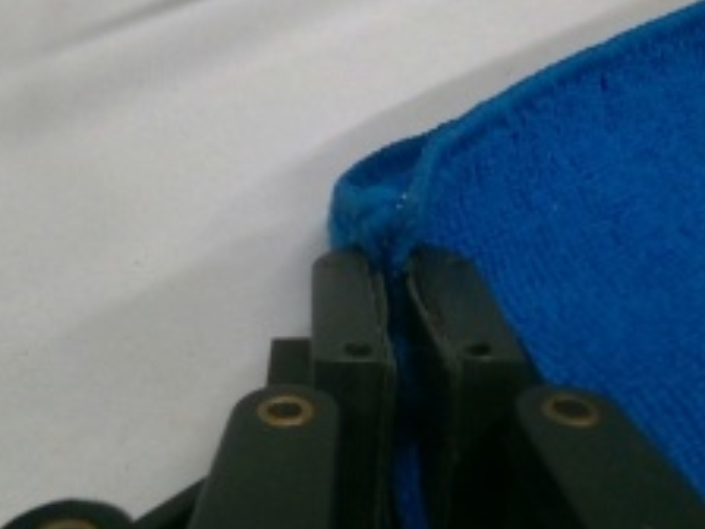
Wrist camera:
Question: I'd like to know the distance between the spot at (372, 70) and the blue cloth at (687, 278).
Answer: It's about 7.3 cm.

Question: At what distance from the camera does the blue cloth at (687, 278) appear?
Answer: The camera is 11.7 cm from the blue cloth at (687, 278).

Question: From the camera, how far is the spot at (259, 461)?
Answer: Close to 6.1 cm.

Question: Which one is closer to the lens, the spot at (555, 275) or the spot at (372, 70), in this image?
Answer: Pretty sure it's the spot at (555, 275).

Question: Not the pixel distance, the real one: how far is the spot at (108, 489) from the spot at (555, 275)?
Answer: It comes to 7.6 cm.

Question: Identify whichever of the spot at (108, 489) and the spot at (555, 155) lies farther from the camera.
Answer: The spot at (555, 155) lies farther out.

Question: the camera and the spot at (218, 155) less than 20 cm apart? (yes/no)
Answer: yes

